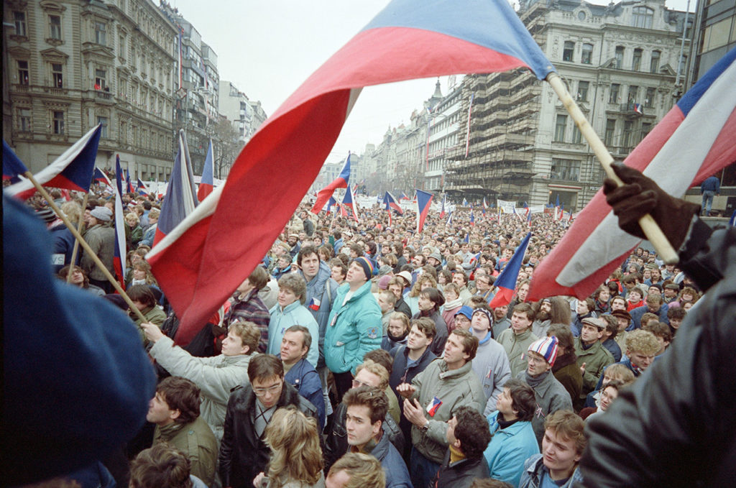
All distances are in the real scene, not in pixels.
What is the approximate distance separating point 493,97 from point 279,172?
64999 mm

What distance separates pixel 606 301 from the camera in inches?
316

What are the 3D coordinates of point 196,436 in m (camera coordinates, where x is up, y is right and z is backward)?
(-1.35, -1.20, -2.94)

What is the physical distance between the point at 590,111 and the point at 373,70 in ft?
180

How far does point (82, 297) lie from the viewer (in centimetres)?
83

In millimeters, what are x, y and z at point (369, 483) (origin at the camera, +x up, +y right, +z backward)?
(-1307, 6, -2299)

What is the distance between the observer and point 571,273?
266 cm

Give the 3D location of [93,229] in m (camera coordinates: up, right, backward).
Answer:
(0.25, -4.78, -7.34)

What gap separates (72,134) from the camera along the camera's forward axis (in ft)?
116

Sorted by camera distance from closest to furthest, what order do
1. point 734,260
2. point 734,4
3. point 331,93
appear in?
point 734,260
point 331,93
point 734,4

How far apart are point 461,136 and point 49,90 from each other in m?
57.2

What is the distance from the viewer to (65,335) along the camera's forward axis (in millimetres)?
735

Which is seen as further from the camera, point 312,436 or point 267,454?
point 267,454

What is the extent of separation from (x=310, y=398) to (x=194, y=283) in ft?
7.01

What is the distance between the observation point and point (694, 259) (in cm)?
124

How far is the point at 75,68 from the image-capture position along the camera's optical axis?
120 feet

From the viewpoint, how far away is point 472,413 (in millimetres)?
2963

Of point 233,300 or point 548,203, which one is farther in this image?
point 548,203

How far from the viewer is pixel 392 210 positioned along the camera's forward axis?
33.7 m

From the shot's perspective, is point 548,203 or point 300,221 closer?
point 300,221

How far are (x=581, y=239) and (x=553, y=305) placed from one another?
3.52 meters

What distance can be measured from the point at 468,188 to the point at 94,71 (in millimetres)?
49671

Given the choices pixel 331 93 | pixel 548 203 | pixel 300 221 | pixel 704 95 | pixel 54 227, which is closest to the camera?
pixel 331 93
